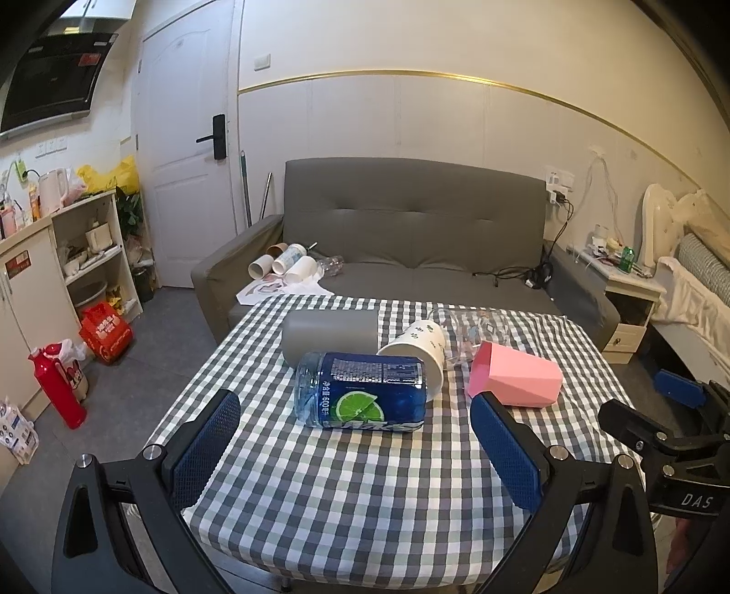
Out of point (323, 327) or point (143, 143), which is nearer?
point (323, 327)

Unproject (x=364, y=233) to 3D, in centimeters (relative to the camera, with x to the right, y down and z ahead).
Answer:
(4.1, -33.5, 115.8)

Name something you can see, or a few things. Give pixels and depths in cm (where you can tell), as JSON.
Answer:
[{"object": "grey sofa", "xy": [411, 224], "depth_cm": 110.9}, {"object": "grey cup", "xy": [331, 336], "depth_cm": 28.7}, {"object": "checked tablecloth", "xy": [365, 480], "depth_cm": 20.7}, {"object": "clear glass", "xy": [475, 331]}, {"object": "lime label", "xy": [363, 396], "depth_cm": 22.2}, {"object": "red flask", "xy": [59, 384]}]

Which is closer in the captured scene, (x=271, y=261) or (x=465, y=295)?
(x=465, y=295)

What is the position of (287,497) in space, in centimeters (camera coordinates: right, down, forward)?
(-5.5, 15.1, 19.0)

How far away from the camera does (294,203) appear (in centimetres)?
118.2

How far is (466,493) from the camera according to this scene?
188mm

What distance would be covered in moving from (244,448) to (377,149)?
123.3 centimetres

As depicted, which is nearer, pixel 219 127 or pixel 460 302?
pixel 460 302

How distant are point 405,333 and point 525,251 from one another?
105.7 centimetres

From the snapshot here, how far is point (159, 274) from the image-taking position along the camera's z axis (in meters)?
1.707

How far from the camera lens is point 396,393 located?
22.1 cm

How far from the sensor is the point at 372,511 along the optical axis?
18.1 centimetres

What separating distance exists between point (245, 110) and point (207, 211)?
616 millimetres

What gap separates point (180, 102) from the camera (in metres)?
1.056

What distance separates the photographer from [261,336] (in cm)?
38.9

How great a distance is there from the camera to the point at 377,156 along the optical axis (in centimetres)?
111.1

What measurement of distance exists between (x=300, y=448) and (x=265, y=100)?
146.4 centimetres
